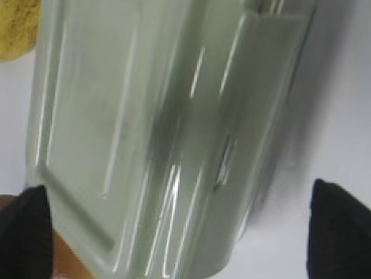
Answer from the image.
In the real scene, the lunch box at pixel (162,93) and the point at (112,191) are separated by 44 millimetres, point to point.
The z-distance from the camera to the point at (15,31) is 285 millimetres.
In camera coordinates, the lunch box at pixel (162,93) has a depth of 139 millimetres.
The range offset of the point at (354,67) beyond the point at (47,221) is 44 millimetres.
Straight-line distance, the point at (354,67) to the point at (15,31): 202 millimetres.
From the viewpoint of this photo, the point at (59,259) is 264 millimetres away.
